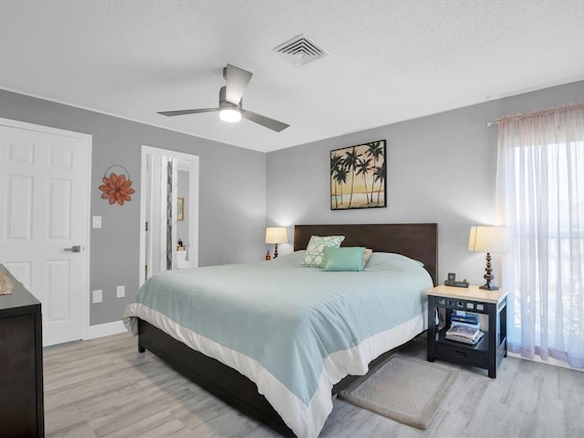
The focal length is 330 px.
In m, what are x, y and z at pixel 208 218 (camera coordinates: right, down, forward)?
(-1.18, -0.01, 4.69)

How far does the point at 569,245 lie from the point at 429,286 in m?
1.18

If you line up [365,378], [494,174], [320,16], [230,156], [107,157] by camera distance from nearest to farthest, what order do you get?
[320,16] → [365,378] → [494,174] → [107,157] → [230,156]

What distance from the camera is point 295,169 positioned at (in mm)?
5002

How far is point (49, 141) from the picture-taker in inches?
134

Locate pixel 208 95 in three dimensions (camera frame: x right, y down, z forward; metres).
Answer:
(-0.79, -1.18, 3.14)

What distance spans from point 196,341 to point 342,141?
3.15 meters

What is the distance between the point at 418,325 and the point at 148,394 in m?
2.21

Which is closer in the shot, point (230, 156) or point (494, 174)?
point (494, 174)

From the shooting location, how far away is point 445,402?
7.09ft

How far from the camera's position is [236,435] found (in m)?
1.88

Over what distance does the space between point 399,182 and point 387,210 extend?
364 millimetres

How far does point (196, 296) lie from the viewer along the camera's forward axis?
7.86 ft

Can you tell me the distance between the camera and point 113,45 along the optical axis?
233 centimetres

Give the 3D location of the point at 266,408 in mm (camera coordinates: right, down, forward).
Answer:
(-140, 1072, 1851)

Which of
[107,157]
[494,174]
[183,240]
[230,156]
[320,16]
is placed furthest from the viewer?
[183,240]

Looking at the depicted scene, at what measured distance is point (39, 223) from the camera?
3345 mm

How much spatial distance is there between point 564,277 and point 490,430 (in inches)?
61.7

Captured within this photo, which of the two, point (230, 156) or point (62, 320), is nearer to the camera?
point (62, 320)

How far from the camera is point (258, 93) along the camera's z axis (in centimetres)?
304

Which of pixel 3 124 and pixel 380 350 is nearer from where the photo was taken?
pixel 380 350

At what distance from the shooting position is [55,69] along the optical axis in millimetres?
2724

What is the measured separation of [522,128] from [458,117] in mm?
639
